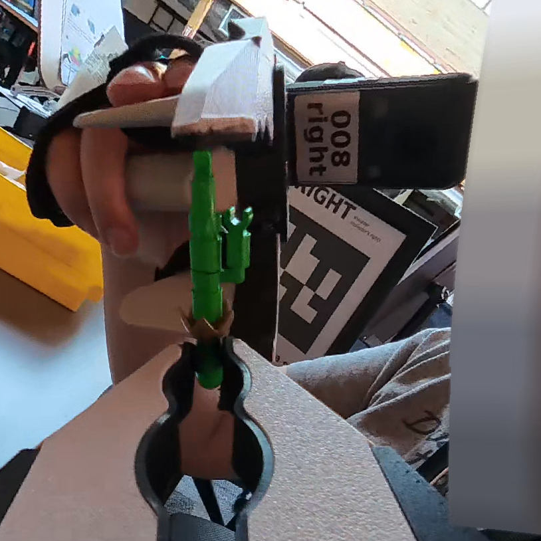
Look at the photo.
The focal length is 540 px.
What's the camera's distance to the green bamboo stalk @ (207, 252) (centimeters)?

13.0 centimetres.

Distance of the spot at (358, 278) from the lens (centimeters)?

71.6 centimetres.

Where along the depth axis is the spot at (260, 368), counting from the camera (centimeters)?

11.7 centimetres.

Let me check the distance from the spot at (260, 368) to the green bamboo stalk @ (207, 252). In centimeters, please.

3.1 centimetres.

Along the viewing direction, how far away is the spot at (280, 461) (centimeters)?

8.8 centimetres.

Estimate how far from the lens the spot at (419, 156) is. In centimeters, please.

25.8 centimetres.

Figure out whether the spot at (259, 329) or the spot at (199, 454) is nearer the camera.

The spot at (259, 329).

